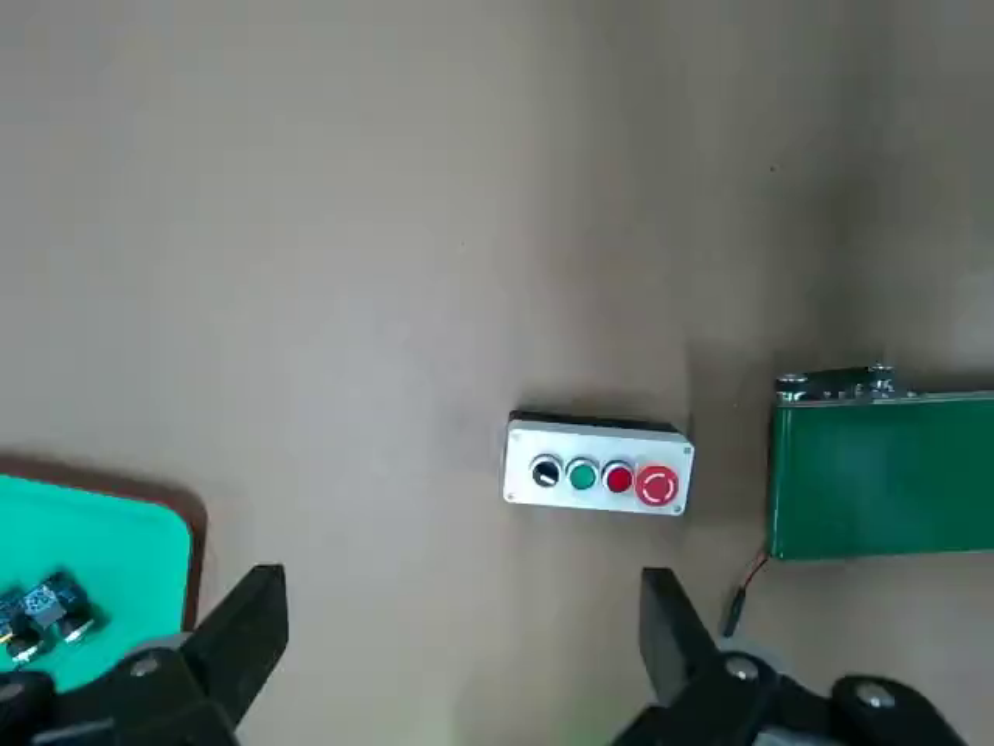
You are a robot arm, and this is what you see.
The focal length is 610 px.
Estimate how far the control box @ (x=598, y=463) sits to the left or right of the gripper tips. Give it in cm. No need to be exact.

9 cm right.

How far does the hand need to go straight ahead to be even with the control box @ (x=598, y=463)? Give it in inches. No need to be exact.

That'd be 15 in.

